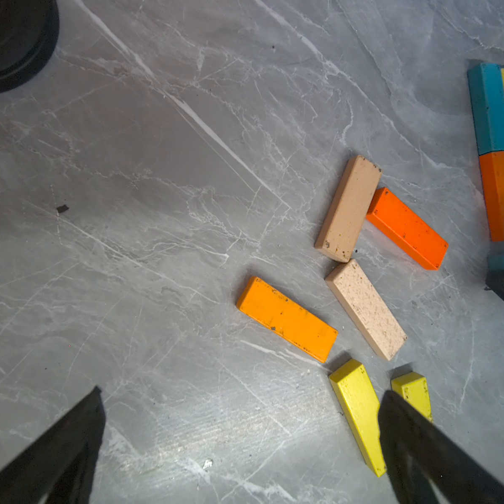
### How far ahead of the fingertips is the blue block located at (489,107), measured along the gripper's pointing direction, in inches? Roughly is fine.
11

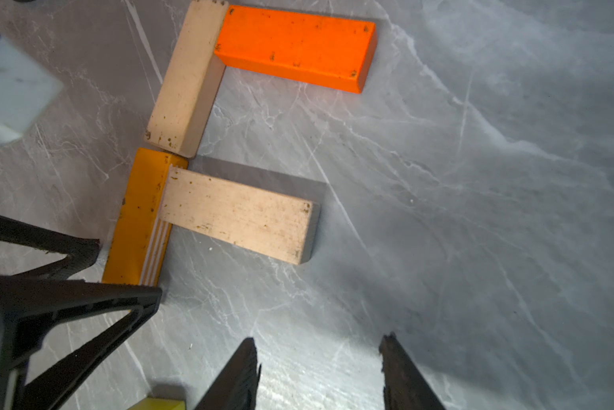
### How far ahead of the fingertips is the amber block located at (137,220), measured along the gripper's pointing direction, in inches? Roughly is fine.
3

